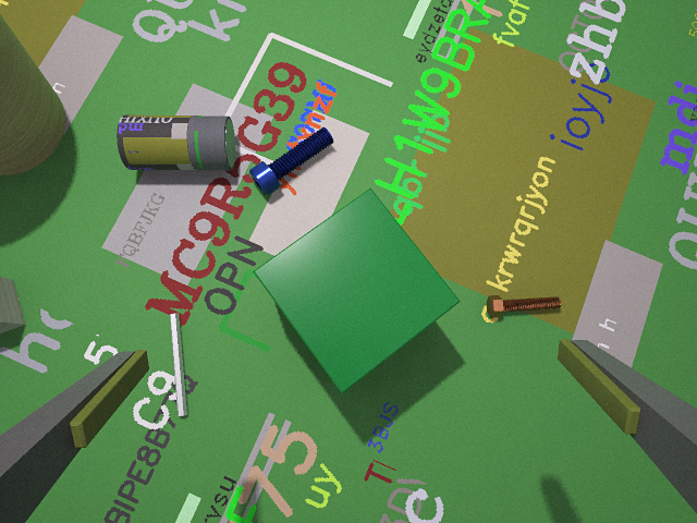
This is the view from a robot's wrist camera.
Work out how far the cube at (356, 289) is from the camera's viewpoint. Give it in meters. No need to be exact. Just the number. 0.18
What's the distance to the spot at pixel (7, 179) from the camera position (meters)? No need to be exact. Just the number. 0.24
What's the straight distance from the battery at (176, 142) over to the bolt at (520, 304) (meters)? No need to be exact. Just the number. 0.18
